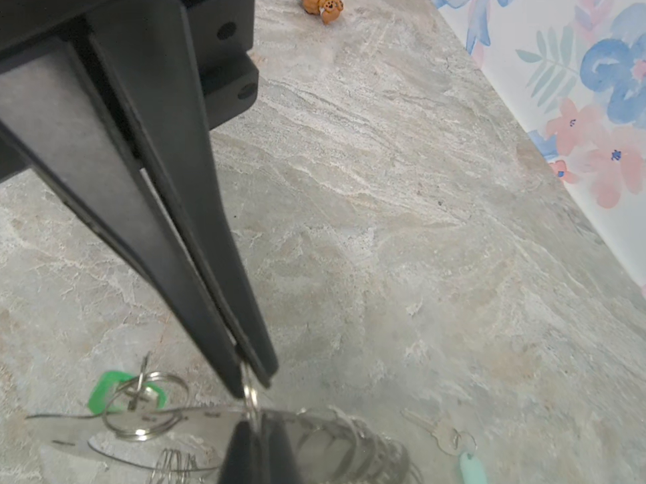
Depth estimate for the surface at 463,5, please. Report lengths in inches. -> The camera is 30.3 inches from the surface at 463,5.
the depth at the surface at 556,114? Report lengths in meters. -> Depth: 0.685 meters.
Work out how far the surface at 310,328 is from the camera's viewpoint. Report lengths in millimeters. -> 394 millimeters or so.
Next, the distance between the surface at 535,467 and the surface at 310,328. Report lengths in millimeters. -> The distance is about 217 millimeters.
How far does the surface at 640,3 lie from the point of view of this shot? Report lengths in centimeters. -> 58.1 centimeters, roughly.
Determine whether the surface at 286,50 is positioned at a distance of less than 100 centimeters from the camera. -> Yes
